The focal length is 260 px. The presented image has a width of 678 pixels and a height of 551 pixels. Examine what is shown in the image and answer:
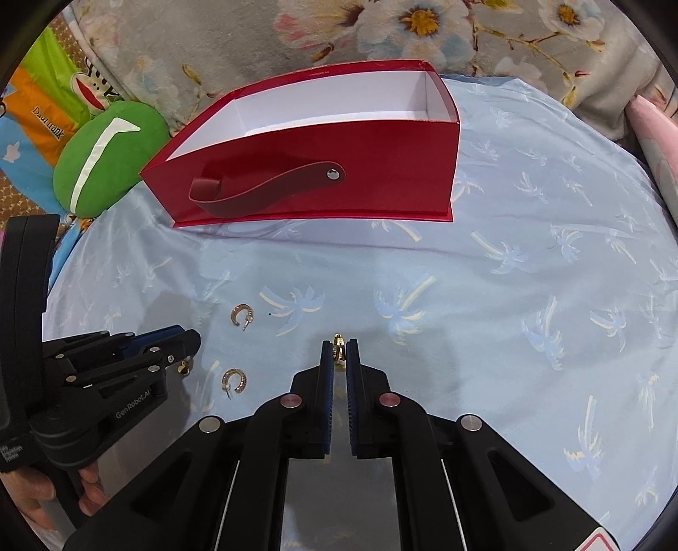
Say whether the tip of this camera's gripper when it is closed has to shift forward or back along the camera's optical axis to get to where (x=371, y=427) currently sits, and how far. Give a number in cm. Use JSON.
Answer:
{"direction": "back", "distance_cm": 5.8}

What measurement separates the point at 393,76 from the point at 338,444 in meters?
0.431

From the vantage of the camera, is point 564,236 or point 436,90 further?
point 436,90

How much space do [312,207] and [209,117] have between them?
268 mm

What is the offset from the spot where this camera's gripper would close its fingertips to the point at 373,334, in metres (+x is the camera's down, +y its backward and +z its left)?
(-0.005, -0.035, -0.019)

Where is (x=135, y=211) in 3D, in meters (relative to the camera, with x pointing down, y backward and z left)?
(-0.133, -0.355, 0.372)

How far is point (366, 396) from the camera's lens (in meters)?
0.085

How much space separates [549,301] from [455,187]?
5.79 inches

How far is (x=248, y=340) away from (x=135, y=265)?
0.734ft

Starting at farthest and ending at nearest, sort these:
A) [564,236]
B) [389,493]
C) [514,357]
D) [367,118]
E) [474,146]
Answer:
[367,118], [474,146], [564,236], [514,357], [389,493]

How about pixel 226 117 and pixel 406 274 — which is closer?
pixel 406 274

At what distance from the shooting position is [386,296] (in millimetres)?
179

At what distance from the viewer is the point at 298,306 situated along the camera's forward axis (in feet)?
0.612

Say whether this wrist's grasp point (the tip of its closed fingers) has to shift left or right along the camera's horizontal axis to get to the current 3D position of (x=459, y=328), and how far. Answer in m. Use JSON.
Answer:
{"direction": "right", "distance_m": 0.075}

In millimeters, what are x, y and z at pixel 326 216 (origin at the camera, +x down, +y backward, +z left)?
(-63, -237, 13)

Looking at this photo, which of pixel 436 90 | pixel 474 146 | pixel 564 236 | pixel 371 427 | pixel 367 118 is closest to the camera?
pixel 371 427

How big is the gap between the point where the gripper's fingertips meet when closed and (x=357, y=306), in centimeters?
5.5

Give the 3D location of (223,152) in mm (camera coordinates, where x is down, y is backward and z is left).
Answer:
(-113, -188, 100)

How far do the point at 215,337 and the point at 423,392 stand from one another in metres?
0.151

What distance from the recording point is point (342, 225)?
0.749 feet

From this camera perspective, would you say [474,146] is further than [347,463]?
Yes

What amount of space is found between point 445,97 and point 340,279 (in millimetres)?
197

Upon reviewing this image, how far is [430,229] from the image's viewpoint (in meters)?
0.210

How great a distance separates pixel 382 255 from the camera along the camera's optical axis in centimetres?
20.0

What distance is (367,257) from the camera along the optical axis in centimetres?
20.1

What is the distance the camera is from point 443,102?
195 millimetres

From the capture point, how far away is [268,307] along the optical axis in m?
0.191
